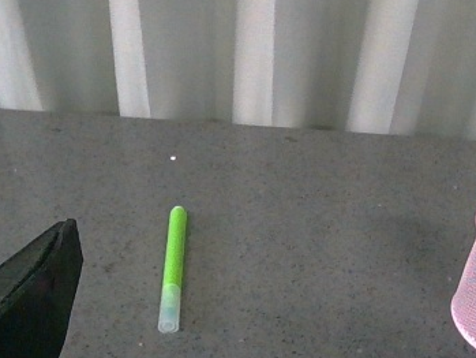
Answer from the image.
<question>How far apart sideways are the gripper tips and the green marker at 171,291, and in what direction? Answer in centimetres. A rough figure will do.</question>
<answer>7 centimetres left</answer>
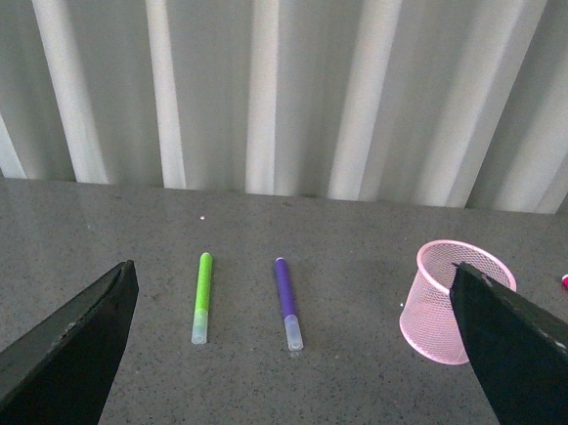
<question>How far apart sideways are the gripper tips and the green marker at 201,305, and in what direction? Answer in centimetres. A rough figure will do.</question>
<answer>7 centimetres left</answer>
